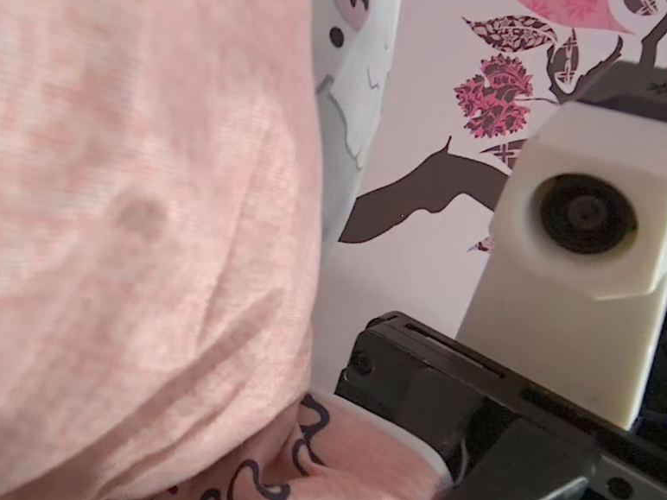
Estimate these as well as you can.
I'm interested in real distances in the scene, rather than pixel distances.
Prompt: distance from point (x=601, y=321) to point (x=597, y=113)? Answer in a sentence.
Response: I'd say 4.8 cm.

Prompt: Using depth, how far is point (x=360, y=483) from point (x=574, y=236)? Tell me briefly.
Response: approx 7.2 cm

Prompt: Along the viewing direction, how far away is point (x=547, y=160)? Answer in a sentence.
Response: I'd estimate 14.6 cm.

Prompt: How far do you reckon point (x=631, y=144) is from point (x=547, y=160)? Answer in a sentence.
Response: The distance is about 1.5 cm.

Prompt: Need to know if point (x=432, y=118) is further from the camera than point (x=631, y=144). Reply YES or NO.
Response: YES.

